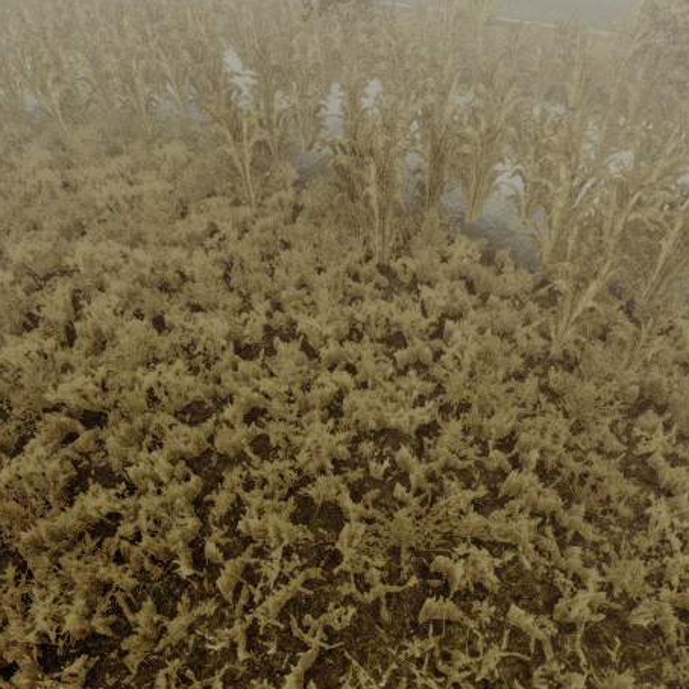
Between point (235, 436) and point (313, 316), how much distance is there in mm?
1864

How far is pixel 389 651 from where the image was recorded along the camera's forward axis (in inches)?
167

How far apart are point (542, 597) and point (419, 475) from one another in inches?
56.6

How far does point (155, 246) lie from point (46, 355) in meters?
2.19

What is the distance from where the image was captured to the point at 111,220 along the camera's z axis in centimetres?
785

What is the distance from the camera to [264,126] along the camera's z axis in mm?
7712

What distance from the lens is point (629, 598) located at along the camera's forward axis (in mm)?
4361

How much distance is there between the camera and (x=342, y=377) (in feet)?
18.5

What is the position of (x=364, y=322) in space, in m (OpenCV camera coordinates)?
(0.27, -0.31, 6.06)

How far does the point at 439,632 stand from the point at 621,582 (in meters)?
1.62

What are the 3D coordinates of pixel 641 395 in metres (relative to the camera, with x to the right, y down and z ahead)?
(3.46, 0.56, 5.60)

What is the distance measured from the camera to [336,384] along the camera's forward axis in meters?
5.77

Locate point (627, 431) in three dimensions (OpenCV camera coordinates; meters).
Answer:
(3.12, 0.93, 5.33)

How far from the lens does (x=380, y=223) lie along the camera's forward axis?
22.1ft

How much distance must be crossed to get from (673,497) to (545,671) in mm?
2132

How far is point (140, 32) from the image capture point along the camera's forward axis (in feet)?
33.7

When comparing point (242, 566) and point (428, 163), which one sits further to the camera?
point (428, 163)

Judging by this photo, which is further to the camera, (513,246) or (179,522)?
(513,246)

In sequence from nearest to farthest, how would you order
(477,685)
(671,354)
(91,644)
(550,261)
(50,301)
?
1. (477,685)
2. (91,644)
3. (671,354)
4. (550,261)
5. (50,301)

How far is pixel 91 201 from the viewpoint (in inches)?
311

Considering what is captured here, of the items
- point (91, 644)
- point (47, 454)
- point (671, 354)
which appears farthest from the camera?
point (671, 354)

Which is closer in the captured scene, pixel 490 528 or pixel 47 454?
pixel 490 528

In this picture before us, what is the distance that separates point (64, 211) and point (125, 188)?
100 cm
